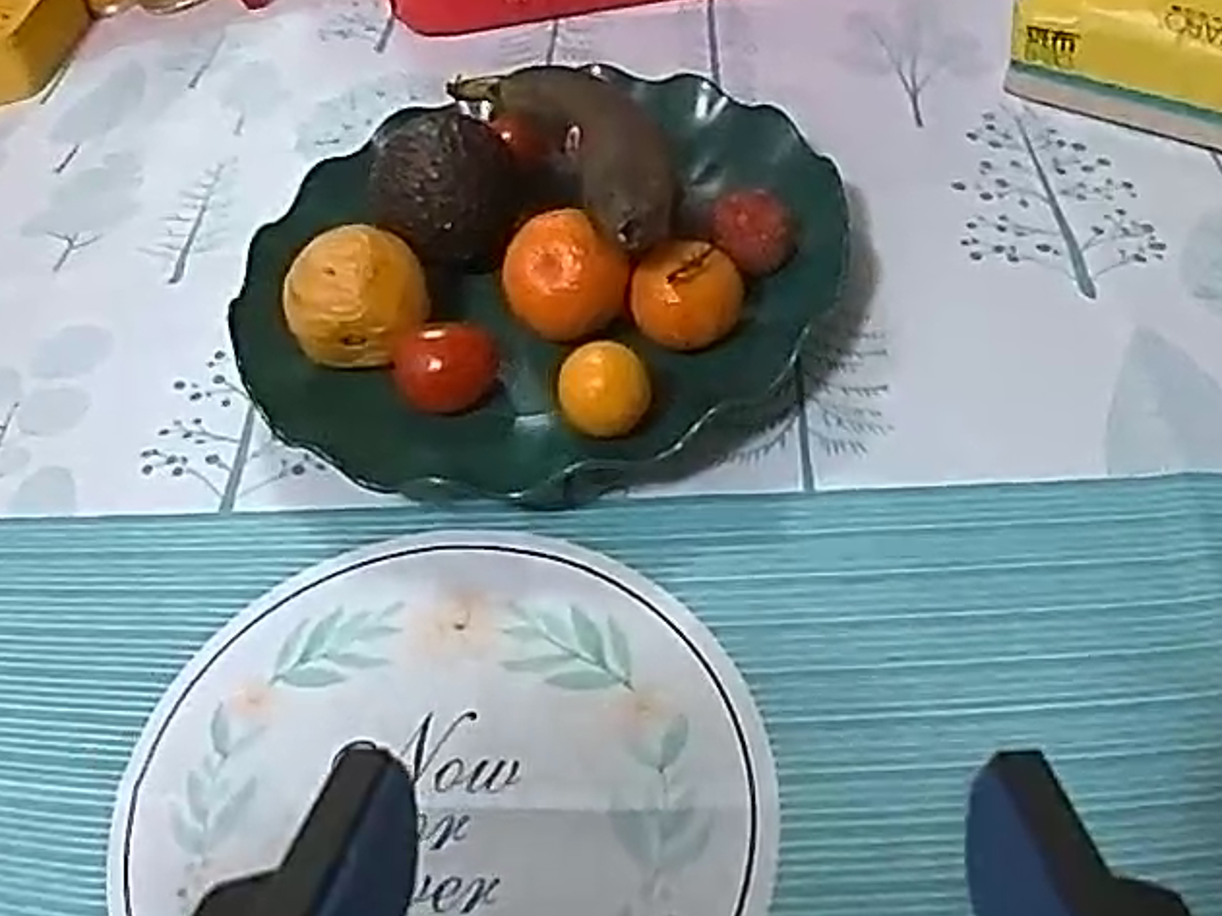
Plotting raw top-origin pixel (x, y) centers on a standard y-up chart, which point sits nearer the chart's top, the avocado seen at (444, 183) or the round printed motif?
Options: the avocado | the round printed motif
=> the round printed motif
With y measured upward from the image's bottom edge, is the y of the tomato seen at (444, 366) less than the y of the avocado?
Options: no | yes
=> yes
